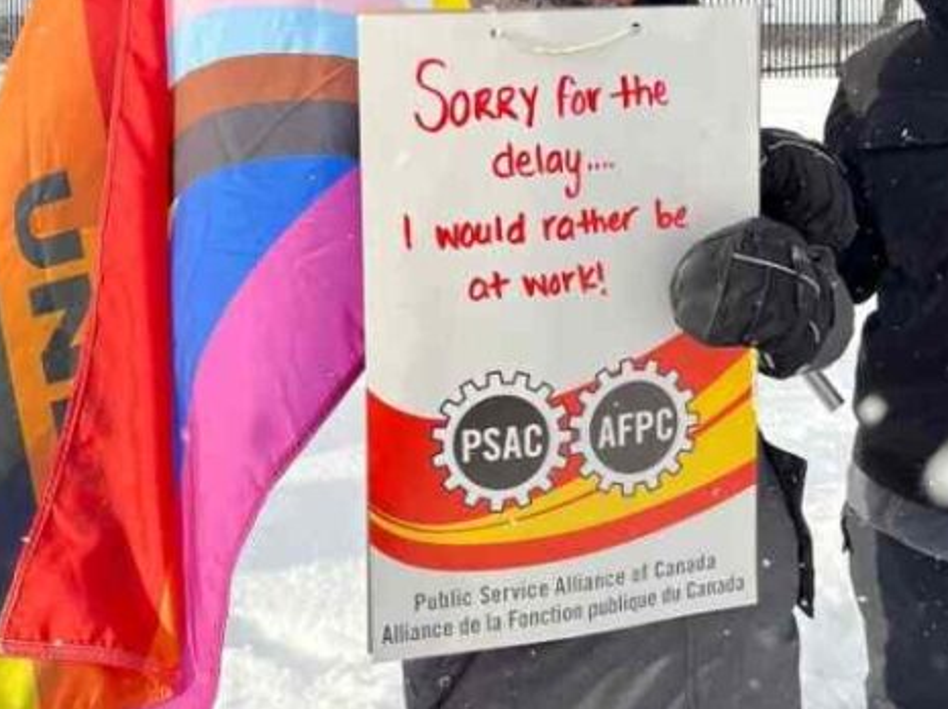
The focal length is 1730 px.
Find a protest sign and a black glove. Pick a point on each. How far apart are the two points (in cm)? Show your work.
Protest sign: at (551, 322), depth ≈ 153.9 cm
Black glove: at (763, 294), depth ≈ 155.6 cm
Gap across the image ≈ 19.3 cm
Depth gap = 155.6 − 153.9 = 1.7 cm
Straight-line distance = √(gap across the image² + depth gap²) = √(19.3² + 1.7²) = 19.4 cm
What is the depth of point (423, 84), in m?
1.471
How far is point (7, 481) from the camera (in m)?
1.805
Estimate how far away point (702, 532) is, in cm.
167.4
